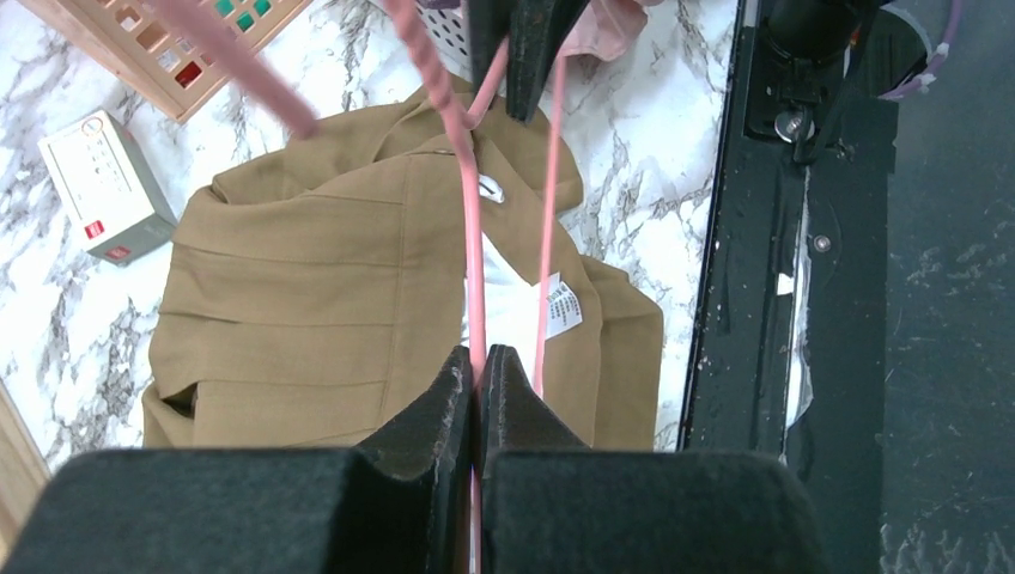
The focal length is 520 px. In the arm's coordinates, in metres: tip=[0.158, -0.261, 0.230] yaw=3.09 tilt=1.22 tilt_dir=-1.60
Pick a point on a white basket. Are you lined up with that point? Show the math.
White basket: at (445, 23)
Where the gripper would land if lowered vertically: (519, 428)
Gap right in the image ≈ -0.051 m
Gap up in the image ≈ 0.297 m
Image right, in the arm's axes = (cos(yaw), sin(yaw)) = (cos(3.09), sin(3.09)) = (-0.999, 0.052)
Image up, in the arm's axes = (-sin(yaw), cos(yaw)) = (-0.052, -0.999)
Move = gap right * image right + gap up * image up = -0.051 * (-0.999, 0.052) + 0.297 * (-0.052, -0.999) = (0.036, -0.299) m
Goal = tip + move = (0.158, -0.261) + (0.036, -0.299) = (0.194, -0.560) m
Length of the move = sqrt(0.036^2 + (-0.299)^2) = 0.301 m
Lined up (within 0.02 m)? 0.301 >= 0.02, so no
